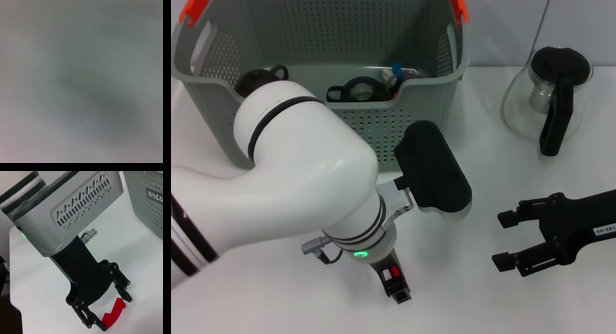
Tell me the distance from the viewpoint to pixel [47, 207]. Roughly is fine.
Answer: about 19cm
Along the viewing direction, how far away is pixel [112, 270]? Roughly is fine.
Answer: about 27cm
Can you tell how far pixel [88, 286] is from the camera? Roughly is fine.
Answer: about 25cm
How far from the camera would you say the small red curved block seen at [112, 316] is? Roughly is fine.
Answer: about 32cm
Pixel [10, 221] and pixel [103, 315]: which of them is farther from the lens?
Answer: pixel [10, 221]
